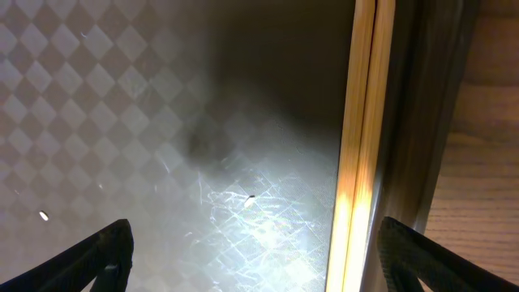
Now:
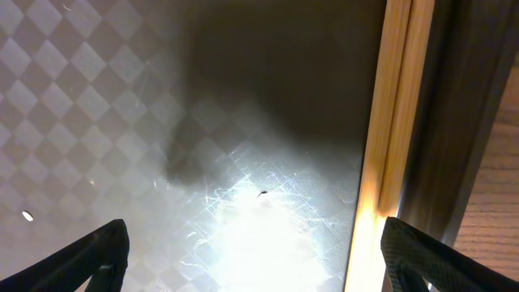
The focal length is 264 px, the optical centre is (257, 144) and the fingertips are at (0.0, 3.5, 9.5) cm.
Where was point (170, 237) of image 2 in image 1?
[169, 237]
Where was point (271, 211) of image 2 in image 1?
[259, 213]
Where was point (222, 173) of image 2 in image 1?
[215, 178]
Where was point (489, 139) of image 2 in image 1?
[445, 148]
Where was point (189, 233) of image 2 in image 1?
[186, 233]
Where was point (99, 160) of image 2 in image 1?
[107, 166]
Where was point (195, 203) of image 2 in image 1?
[190, 206]
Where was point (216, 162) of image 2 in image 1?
[209, 168]
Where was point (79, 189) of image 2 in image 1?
[89, 192]
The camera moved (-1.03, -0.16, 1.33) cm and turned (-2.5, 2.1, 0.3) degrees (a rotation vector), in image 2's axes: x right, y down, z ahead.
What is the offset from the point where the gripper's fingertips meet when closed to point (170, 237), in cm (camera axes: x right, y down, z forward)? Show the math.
In image 1: (169, 237)
Lens distortion: small
With the camera's turn undone = (169, 237) rotated by (2.5, -2.1, -0.3) degrees = (160, 226)
Parallax in y = 226 - 237 = -11 px
Pixels from centre = 226 - 144 = 82 px
Depth = (focal length · move down - pixels from centre · move ahead) / parallax = (264 · (-0.16) - 82 · 1.33) / (-11) = (-42.24 - 109.06) / (-11) = -151.3 / (-11) = 13.8 cm
Right of the camera = (x - centre x) · depth / focal length = (170 - 257) · 13.8 / 264 = -4.5 cm
Down from the camera = (y - centre y) · depth / focal length = (237 - 144) · 13.8 / 264 = 4.9 cm
Offset = (right, down, depth) - fingertips = (-4.5, 4.9, 13.8) - (0.0, 3.5, 9.5) = (-4.5, 1.4, 4.3) cm
Between the fingers? no
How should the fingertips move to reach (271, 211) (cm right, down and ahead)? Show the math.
In image 1: (259, 213)
Lens distortion: small
With the camera's turn undone = (259, 213) rotated by (2.5, -2.1, -0.3) degrees = (250, 201)
Parallax in x = 250 - 271 = -21 px
Pixels from centre = 250 - 257 = -7 px
Depth = (focal length · move right - pixels from centre · move ahead) / parallax = (264 · (-1.03) - (-7) · 1.33) / (-21) = (-271.92 - (-9.31)) / (-21) = -262.61 / (-21) = 12.5 cm
Right of the camera = (x - centre x) · depth / focal length = (271 - 257) · 12.5 / 264 = 0.7 cm
Down from the camera = (y - centre y) · depth / focal length = (211 - 144) · 12.5 / 264 = 3.2 cm
Offset = (right, down, depth) - fingertips = (0.7, 3.2, 12.5) - (0.0, 3.5, 9.5) = (0.7, -0.3, 3.0) cm
Between the fingers? no
